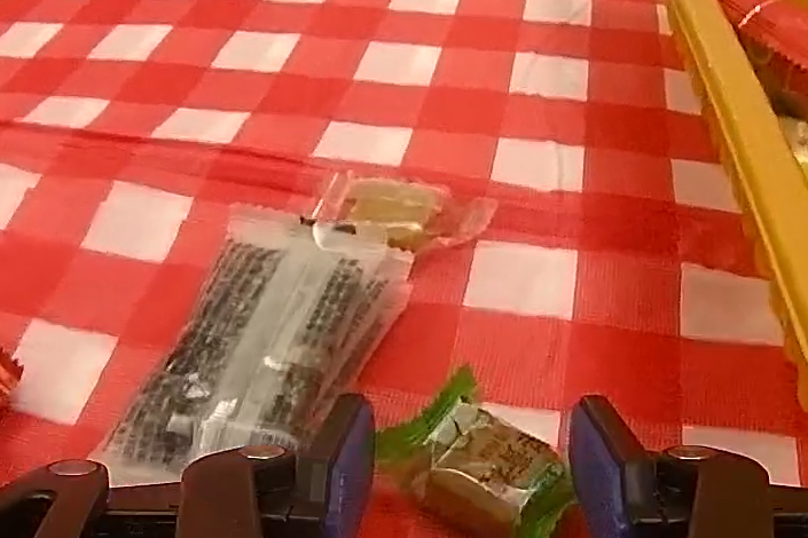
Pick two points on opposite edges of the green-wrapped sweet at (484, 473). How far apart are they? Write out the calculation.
Actual size ≈ 2.5 cm
Opposite edges: (442, 520), (523, 431)
Apparent size = √((523 − 442)² + (520 − 431)²) = 120 px
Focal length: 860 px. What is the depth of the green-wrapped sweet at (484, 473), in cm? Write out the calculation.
Depth = focal length × actual size ÷ apparent size = 860 × 2.5 ÷ 120 = 17.9 cm
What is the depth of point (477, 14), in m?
0.340
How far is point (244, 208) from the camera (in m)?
0.241
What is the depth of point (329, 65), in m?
0.307
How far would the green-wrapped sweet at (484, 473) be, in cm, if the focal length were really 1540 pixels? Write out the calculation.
Depth = focal length × actual size ÷ apparent size = 1540 × 2.5 ÷ 120 = 32.1 cm
